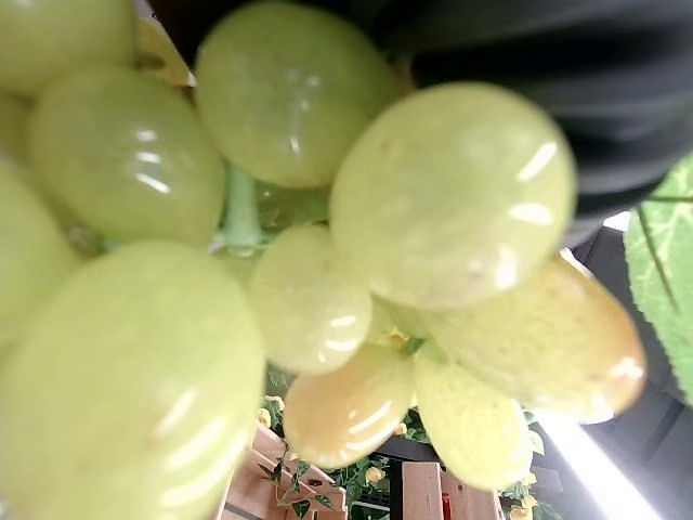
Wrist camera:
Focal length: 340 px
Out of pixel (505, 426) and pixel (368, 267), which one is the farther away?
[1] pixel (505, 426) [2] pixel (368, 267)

1

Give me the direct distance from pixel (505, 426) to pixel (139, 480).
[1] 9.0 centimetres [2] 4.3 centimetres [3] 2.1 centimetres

1

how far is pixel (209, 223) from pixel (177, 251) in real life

1.0 centimetres.

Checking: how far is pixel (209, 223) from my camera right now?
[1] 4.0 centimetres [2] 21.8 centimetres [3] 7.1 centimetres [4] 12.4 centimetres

3

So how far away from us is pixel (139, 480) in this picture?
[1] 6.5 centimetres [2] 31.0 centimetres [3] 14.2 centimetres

1

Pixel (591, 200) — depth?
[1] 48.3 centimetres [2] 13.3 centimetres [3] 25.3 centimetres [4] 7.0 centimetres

4

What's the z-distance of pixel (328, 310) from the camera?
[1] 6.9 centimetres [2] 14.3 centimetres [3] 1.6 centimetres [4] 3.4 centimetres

1

